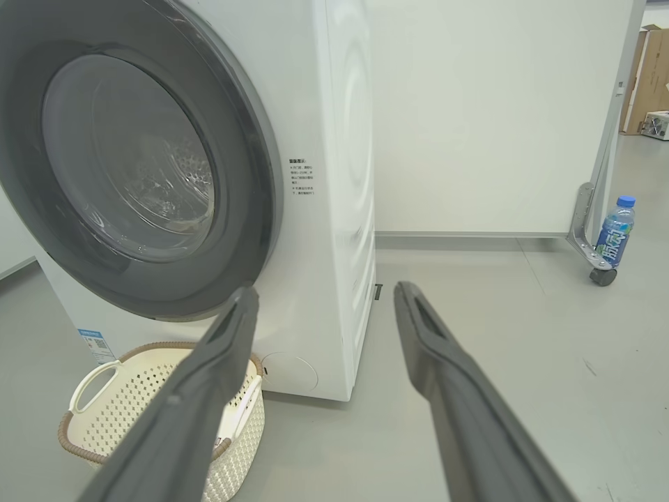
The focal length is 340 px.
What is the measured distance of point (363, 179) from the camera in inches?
25.13

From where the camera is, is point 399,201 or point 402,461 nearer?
point 402,461

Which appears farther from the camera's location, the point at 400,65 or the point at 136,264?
the point at 400,65

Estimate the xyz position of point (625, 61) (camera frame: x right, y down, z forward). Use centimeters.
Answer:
(71.4, -46.6, 83.0)

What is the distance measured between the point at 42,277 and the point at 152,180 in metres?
1.051

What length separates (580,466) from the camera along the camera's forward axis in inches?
20.33

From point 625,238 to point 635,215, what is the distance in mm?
452

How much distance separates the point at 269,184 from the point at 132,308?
1.155 ft

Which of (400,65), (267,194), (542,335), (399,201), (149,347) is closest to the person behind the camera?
(267,194)

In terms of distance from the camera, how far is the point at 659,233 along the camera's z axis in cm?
112.3

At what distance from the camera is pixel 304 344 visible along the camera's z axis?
57.0 cm

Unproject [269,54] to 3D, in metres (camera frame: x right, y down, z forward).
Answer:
(-0.071, -0.212, 0.367)

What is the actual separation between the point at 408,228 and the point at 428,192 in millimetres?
130

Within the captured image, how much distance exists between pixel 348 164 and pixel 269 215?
0.150 metres

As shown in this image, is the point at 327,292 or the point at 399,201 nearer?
the point at 327,292

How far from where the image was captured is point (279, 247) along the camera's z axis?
487 millimetres

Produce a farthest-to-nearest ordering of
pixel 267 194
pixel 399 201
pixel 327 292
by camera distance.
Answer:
pixel 399 201 > pixel 327 292 > pixel 267 194

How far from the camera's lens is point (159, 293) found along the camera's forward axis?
547mm

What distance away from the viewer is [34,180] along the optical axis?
0.517 metres

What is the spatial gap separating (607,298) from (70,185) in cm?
117.4

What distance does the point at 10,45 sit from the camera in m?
0.406

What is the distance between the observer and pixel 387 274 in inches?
40.87

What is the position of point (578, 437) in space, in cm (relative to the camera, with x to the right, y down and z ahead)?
(39.6, 30.4, 55.9)
